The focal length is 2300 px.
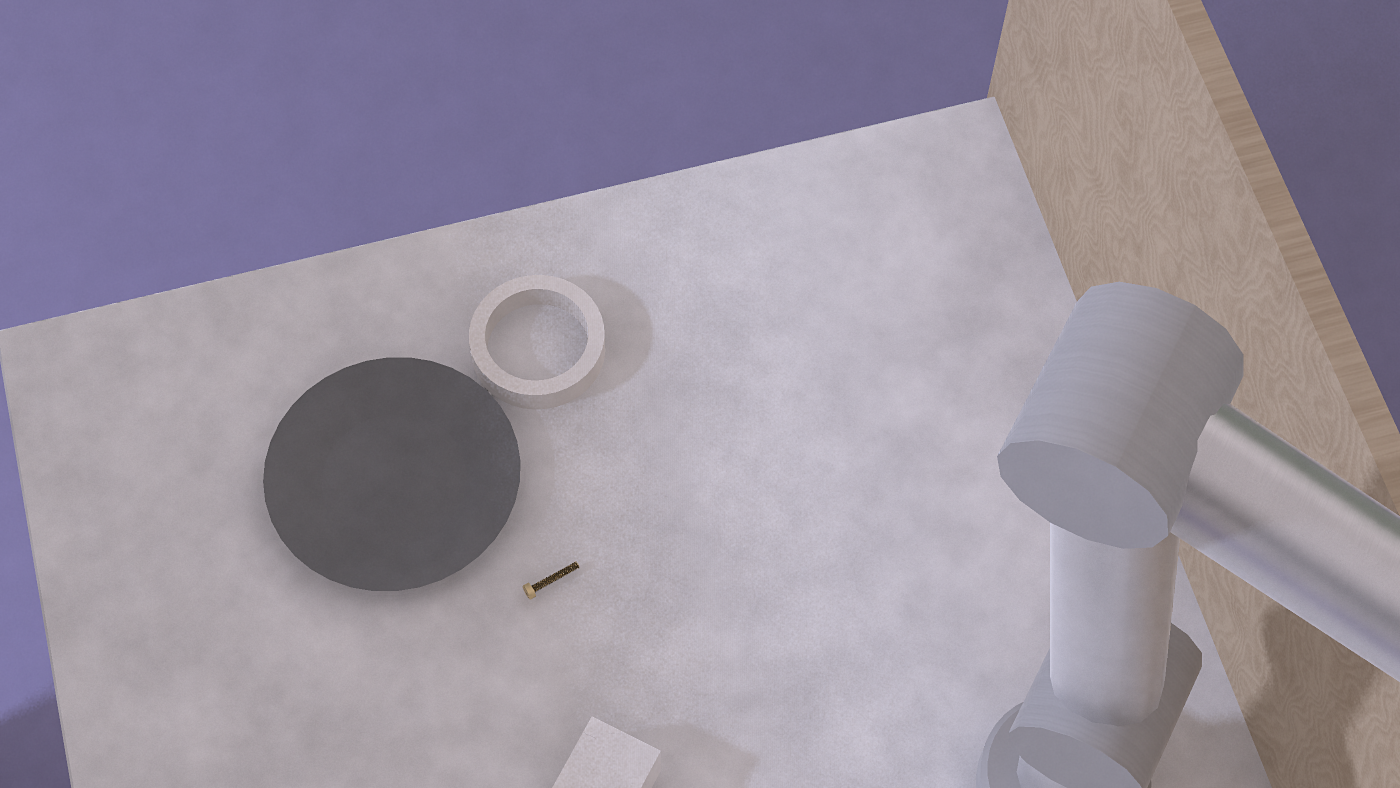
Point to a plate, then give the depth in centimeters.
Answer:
[391,474], 165.8 centimeters

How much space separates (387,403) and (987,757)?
19.82 inches

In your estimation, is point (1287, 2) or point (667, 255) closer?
point (667, 255)

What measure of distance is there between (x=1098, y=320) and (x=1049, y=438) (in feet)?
0.225

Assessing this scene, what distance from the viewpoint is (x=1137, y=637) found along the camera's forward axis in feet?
4.078

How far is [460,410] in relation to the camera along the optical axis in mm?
1673

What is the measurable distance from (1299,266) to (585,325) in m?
0.576

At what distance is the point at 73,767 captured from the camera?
1563mm

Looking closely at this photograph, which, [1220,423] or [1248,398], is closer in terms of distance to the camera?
[1220,423]

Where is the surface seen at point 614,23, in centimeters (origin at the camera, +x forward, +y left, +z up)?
(286.6, 10.7, 46.3)

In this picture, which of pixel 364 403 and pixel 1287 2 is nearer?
pixel 364 403

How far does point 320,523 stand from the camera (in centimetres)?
163.6

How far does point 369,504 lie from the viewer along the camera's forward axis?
1647mm

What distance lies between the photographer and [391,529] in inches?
64.52

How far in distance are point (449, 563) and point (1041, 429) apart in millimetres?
658

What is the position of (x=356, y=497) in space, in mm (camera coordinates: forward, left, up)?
(1649, 247, -74)

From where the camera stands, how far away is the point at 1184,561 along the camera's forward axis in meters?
1.632

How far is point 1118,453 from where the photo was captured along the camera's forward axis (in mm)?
1041
